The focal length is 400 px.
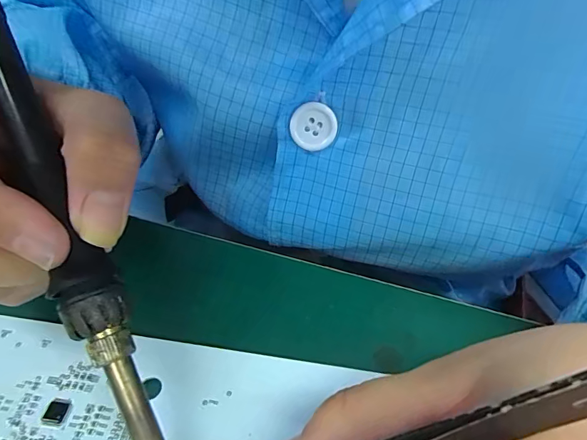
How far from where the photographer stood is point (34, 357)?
0.157 metres

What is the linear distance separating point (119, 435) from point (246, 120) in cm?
13.2

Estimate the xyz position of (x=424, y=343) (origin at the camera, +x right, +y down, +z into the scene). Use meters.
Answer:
(0.055, 0.052, 0.165)

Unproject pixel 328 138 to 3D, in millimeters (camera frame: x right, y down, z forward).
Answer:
(15, -35, 175)

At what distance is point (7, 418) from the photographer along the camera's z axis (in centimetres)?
14.3

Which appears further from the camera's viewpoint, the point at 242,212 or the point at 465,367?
the point at 242,212

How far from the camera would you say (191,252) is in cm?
18.2

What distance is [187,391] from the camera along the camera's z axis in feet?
0.491

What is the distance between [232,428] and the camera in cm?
14.4

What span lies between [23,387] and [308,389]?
105 mm

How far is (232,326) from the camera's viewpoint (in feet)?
0.556

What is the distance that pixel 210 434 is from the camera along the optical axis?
0.467 feet

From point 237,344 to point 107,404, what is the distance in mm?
51

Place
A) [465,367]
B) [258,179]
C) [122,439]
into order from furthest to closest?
1. [258,179]
2. [122,439]
3. [465,367]

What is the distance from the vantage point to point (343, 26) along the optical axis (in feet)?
0.545

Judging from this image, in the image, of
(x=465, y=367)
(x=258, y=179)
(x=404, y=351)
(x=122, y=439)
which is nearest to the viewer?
(x=465, y=367)

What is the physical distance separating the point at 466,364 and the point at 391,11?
0.112m

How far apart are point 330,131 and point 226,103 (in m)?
0.048

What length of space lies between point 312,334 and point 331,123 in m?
0.091

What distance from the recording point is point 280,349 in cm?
16.5

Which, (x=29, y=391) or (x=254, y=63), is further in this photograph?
(x=254, y=63)

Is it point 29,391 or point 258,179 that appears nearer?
point 29,391

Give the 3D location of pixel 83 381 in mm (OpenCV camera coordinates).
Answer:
(-79, 61, 152)
